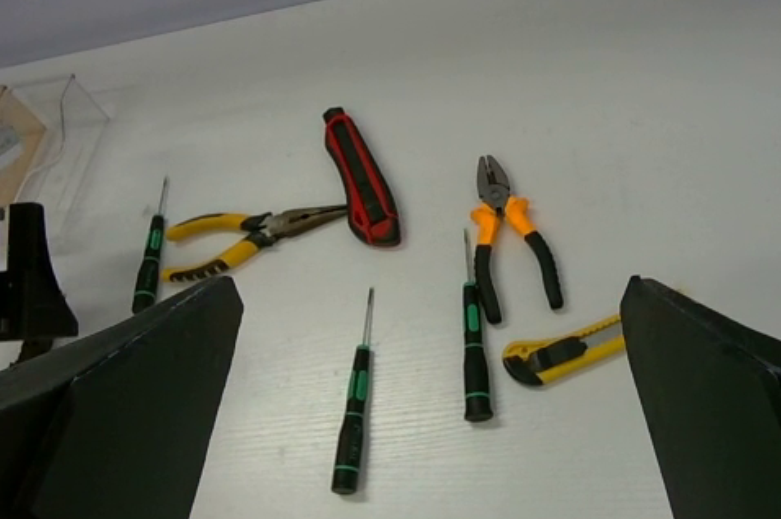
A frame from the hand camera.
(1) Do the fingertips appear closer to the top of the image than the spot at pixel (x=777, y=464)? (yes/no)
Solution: Yes.
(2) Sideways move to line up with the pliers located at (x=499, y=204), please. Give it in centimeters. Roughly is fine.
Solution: 5 centimeters right, approximately.
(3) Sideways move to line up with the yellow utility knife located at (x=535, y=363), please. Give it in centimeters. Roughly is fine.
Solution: 7 centimeters right, approximately.
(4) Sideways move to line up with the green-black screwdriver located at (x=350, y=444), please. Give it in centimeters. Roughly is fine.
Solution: 5 centimeters left, approximately.
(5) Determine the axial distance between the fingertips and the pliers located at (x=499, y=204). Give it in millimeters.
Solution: Roughly 236 millimeters.
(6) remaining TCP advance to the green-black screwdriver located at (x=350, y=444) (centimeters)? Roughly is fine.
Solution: Roughly 7 centimeters.
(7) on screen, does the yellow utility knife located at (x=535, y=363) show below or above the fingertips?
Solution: In the image, the yellow utility knife located at (x=535, y=363) is below the fingertips.
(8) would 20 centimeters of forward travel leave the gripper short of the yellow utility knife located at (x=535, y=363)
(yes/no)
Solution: No
